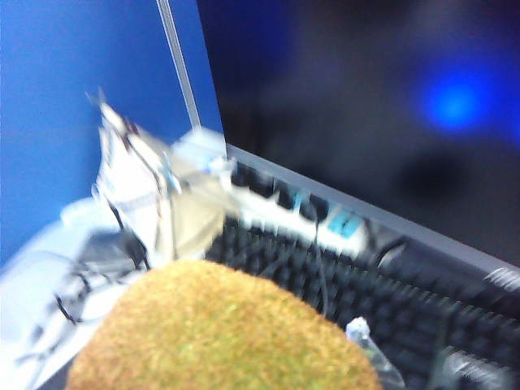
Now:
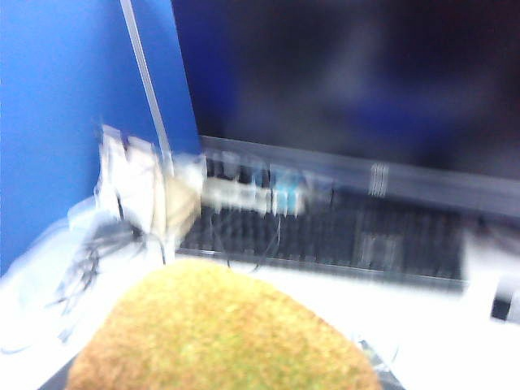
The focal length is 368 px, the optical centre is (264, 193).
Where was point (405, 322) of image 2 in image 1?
out of view
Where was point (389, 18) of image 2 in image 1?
out of view
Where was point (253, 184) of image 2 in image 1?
[295, 210]
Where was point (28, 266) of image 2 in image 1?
[6, 285]
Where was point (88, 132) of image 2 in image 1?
[86, 112]
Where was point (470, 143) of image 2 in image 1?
out of view
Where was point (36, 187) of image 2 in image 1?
[16, 187]
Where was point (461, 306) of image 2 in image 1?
out of view
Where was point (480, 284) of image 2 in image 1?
out of view
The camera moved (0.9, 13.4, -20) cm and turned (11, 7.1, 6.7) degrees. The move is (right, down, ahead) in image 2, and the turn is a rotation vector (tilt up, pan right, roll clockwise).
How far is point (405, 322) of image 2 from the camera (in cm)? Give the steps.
Match in image 1: out of view, so can't triangulate
Estimated depth ≈ 46.4 cm
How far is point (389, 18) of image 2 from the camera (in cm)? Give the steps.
Match in image 1: out of view, so can't triangulate
Estimated depth ≈ 39.1 cm
